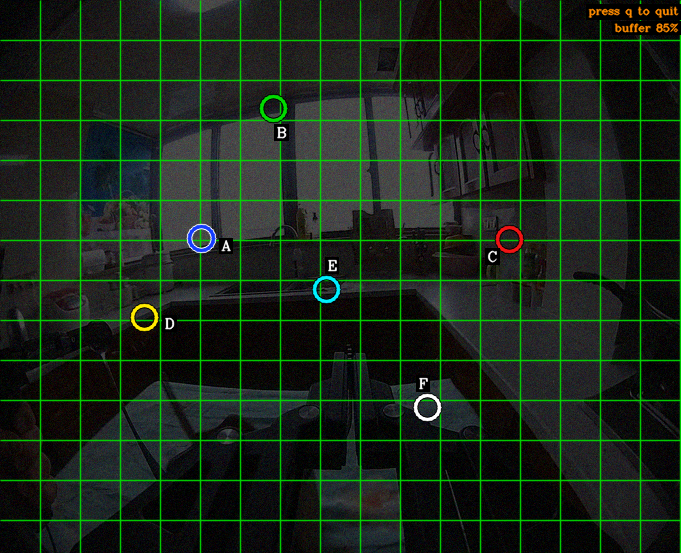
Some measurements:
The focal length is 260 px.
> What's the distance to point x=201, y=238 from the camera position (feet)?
5.8ft.
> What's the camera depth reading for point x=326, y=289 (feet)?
4.0ft.
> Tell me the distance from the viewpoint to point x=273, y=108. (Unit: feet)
5.0ft.
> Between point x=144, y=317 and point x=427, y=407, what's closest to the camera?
Point x=427, y=407.
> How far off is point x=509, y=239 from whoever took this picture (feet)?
3.7ft.
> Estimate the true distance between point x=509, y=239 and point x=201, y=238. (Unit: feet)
6.7ft.
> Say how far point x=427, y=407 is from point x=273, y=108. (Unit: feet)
6.6ft.
